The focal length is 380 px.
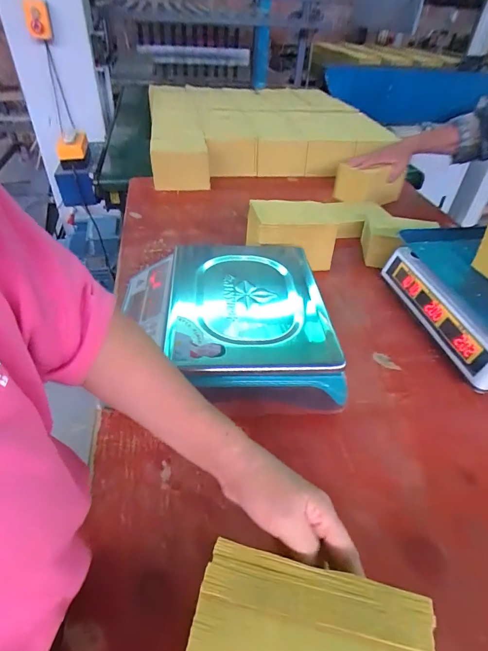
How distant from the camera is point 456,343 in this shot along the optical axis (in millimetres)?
596

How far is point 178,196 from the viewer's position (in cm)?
105.9

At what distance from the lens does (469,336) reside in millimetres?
581

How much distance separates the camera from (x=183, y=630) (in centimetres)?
34.0

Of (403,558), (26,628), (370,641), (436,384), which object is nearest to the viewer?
(26,628)

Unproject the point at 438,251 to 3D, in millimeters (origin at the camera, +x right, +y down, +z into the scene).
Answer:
(376, -144, 727)

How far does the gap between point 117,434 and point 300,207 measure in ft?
1.96

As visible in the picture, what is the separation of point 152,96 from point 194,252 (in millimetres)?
996

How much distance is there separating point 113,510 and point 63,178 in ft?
3.30

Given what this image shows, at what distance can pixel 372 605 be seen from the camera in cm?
26.6

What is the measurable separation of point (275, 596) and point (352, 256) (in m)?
0.75

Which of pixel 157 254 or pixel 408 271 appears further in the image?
pixel 157 254

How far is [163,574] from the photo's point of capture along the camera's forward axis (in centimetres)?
37.2

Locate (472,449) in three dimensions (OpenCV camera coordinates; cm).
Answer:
(30.8, 16.7, 50.7)

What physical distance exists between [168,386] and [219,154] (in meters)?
0.91

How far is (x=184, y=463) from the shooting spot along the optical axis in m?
0.46

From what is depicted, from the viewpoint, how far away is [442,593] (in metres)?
0.37

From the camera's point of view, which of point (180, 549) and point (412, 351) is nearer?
point (180, 549)

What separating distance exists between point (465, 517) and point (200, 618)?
338 millimetres

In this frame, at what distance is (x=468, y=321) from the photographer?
595mm

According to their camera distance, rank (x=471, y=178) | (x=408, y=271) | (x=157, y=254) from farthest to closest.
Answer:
1. (x=471, y=178)
2. (x=157, y=254)
3. (x=408, y=271)

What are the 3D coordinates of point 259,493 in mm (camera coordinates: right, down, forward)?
(13, 136, 304)
